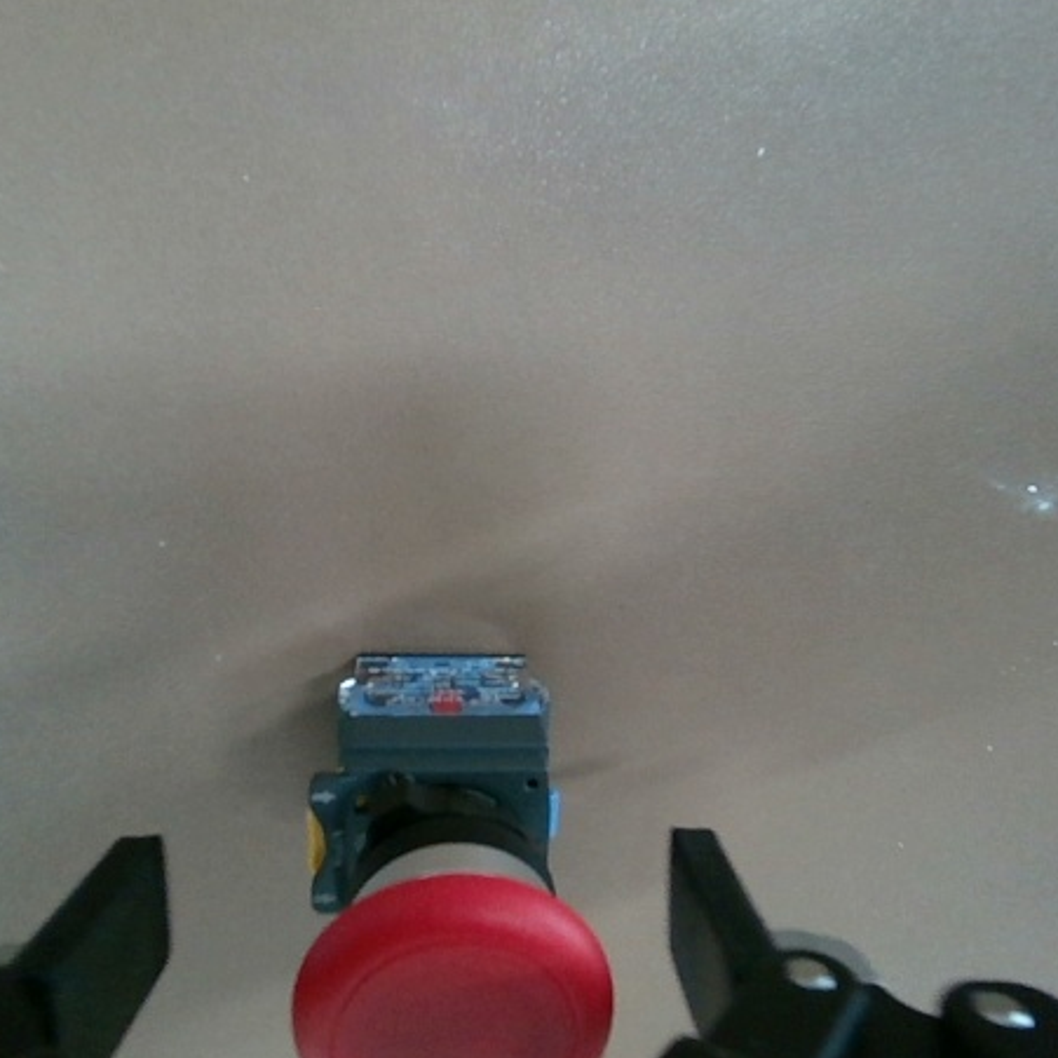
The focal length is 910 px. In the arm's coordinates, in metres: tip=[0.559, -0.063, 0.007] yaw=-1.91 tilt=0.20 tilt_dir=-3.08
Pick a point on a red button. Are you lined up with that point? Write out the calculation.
Red button: pixel (451, 977)
Where the gripper would land: (420, 804)
Offset right in the image ~ 0.003 m
Offset up in the image ~ 0.027 m (as if seen from straight overhead; perspective puts the point's pixel below the landing spot)
Image right, in the arm's axes = (cos(yaw), sin(yaw)) = (cos(-1.91), sin(-1.91)) = (-0.333, -0.943)
Image up, in the arm's axes = (-sin(yaw), cos(yaw)) = (0.943, -0.333)
Move = offset right * image right + offset up * image up = 0.003 * (-0.333, -0.943) + 0.027 * (0.943, -0.333) = (0.024, -0.012) m
Target = tip + move = (0.559, -0.063) + (0.024, -0.012) = (0.583, -0.075) m
Distance to move = sqrt(0.024**2 + (-0.012)**2) = 0.027 m
Lined up (within 0.02 m)? 0.027 >= 0.02, so no
